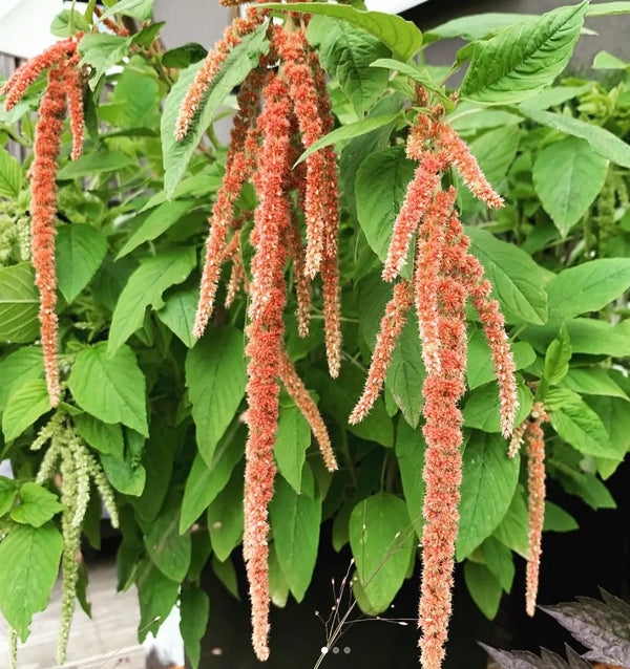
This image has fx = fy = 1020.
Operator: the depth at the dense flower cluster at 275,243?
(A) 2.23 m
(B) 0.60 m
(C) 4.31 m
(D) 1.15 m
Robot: B
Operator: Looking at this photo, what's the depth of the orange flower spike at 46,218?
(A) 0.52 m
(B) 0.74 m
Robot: B
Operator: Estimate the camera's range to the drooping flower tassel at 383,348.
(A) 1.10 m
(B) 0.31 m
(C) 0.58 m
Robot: C
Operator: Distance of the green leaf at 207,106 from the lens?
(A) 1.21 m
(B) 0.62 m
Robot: B
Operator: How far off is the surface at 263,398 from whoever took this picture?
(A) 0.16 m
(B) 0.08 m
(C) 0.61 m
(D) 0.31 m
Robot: C
